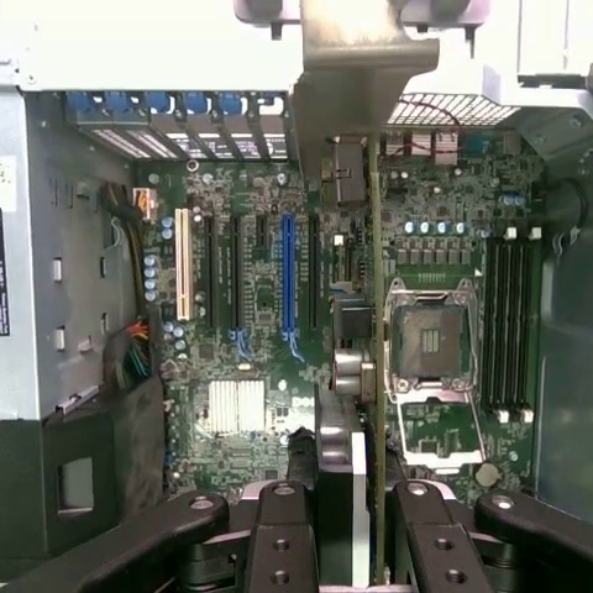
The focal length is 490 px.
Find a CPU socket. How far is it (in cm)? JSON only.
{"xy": [433, 324], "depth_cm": 39.5}
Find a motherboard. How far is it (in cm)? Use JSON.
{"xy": [251, 258], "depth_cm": 38.8}
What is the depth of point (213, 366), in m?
0.393
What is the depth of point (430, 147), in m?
0.357
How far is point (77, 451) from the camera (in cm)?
26.4
